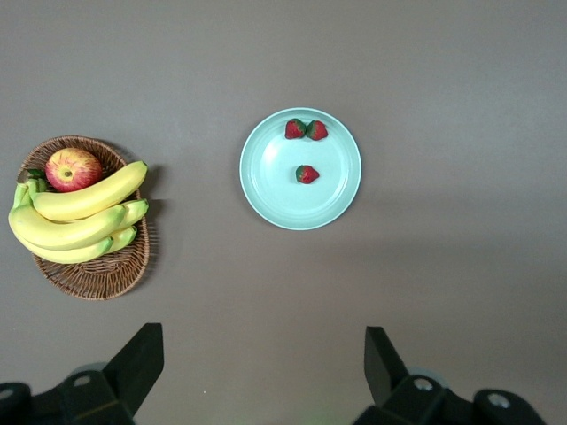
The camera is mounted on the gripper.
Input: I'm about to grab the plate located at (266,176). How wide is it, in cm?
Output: 20.0
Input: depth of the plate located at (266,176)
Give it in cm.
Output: 58.2
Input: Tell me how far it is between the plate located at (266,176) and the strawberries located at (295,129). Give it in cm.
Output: 9.4
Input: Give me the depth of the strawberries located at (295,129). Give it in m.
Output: 0.542
